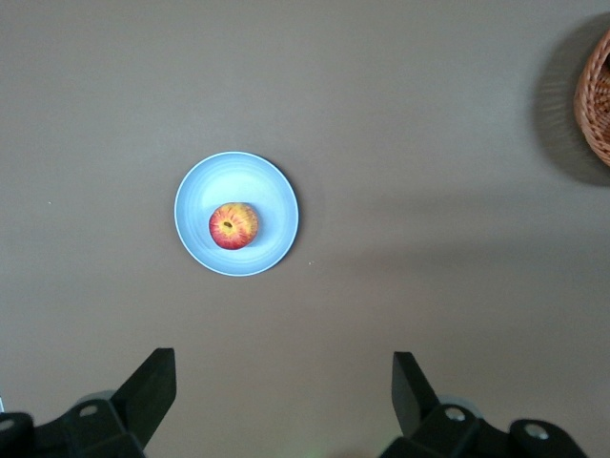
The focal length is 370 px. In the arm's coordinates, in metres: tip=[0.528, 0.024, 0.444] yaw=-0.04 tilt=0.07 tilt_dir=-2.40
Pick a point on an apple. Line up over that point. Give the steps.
Apple: at (233, 221)
Where the gripper would land: (316, 232)
Offset right in the image ≈ -0.119 m
Offset up in the image ≈ 0.027 m
Image right, in the arm's axes = (cos(yaw), sin(yaw)) = (cos(-0.04), sin(-0.04)) = (0.999, -0.040)
Image up, in the arm's axes = (-sin(yaw), cos(yaw)) = (0.040, 0.999)
Move = offset right × image right + offset up × image up = -0.119 × (0.999, -0.040) + 0.027 × (0.040, 0.999) = (-0.118, 0.032) m
New position = tip + move = (0.528, 0.024) + (-0.118, 0.032) = (0.410, 0.056) m
Distance to move = √((-0.118)² + 0.032²) = 0.122 m
Lined up to begin with (within 0.02 m)? 0.122 ≥ 0.02, so no
